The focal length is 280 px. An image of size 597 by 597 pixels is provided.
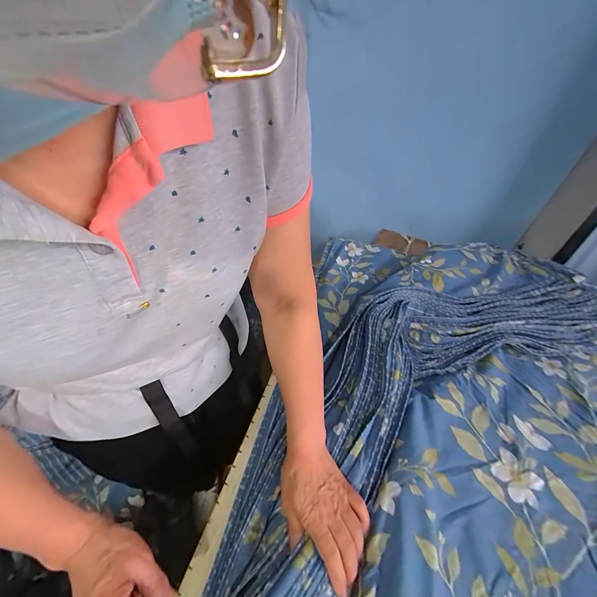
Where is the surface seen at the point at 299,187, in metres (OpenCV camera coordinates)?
(0.001, -0.108, 0.271)

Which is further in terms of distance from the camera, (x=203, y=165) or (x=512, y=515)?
(x=512, y=515)

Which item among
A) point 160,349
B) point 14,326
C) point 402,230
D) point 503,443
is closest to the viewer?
point 14,326

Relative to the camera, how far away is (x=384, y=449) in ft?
1.41

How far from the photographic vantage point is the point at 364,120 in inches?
49.76

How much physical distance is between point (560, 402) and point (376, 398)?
34.0cm

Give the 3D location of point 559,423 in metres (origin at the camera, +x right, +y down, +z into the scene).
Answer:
(0.442, 0.212, 0.474)

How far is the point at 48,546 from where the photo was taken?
0.28m

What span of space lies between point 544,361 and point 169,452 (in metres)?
1.14

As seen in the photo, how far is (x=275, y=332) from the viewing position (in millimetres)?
373

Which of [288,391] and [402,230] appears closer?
[288,391]

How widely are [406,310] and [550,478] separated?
0.33 meters

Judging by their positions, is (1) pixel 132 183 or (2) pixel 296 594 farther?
(2) pixel 296 594

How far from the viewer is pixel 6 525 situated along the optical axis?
269mm

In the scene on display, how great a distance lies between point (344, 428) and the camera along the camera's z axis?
0.44 m

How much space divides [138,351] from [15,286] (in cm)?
11.2

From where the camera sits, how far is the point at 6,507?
0.898 ft

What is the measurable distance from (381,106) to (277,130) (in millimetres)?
1244

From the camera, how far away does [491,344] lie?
56.0cm

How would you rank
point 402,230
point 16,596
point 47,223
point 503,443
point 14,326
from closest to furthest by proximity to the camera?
point 47,223, point 14,326, point 503,443, point 16,596, point 402,230

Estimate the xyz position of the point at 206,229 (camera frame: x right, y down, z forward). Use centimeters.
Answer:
(-7.5, -5.6, 22.7)

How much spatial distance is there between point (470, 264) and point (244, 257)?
0.69 metres

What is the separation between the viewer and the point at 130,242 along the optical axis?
0.620 feet
